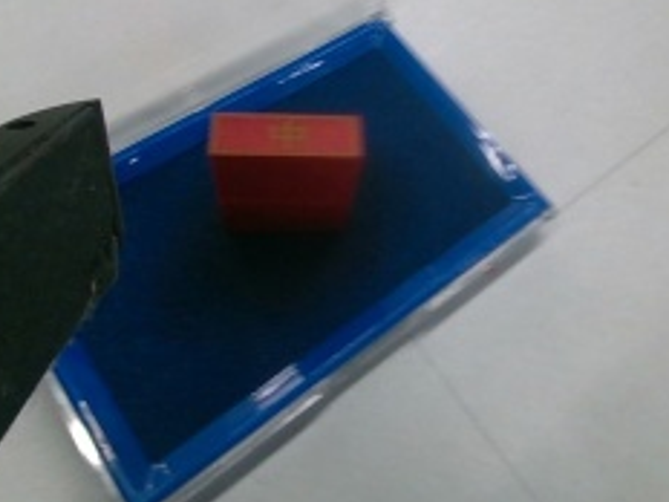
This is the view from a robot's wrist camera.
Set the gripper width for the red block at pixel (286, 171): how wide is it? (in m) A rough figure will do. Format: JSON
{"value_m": 0.03}

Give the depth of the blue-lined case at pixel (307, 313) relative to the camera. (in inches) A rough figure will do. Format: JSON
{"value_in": 6}

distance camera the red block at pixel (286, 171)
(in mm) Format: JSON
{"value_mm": 142}

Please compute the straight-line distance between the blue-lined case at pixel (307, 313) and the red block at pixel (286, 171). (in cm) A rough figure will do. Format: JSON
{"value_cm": 4}

